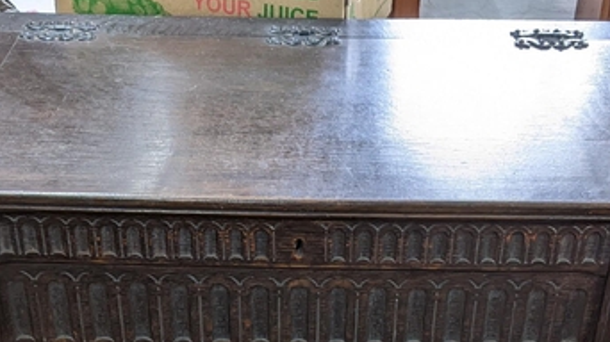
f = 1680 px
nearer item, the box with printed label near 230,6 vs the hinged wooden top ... the hinged wooden top
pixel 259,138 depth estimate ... 1.63 meters
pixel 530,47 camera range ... 1.81 meters
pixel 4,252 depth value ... 1.57 meters
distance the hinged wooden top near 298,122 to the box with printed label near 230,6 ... 0.45 meters
